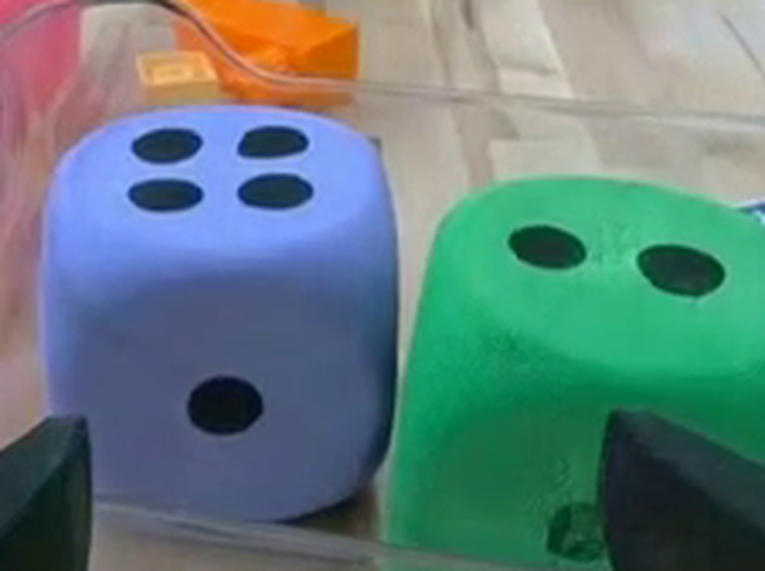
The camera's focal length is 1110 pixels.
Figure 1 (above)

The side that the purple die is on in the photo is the left.
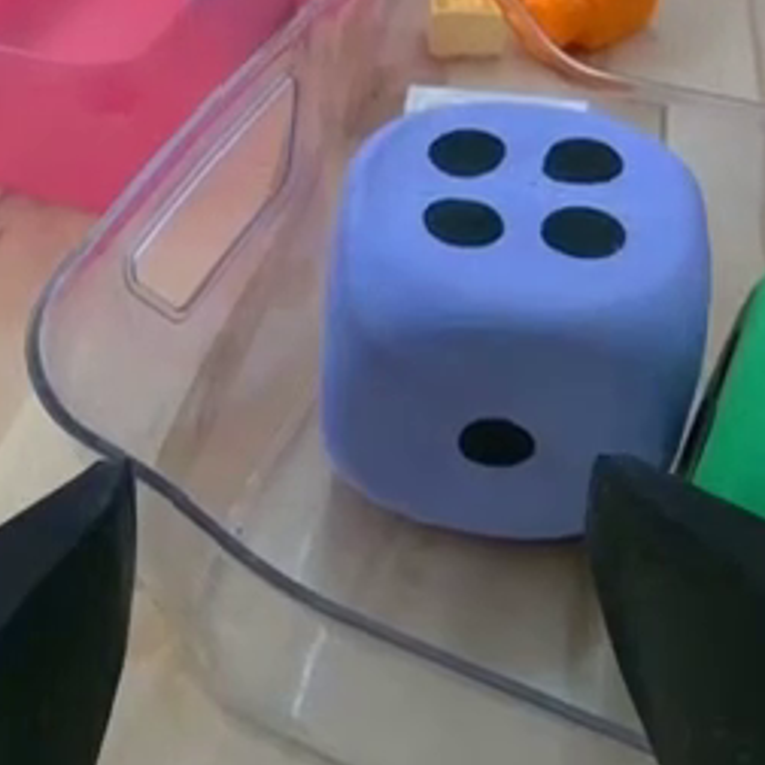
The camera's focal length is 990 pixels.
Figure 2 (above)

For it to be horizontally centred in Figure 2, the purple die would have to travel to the left.
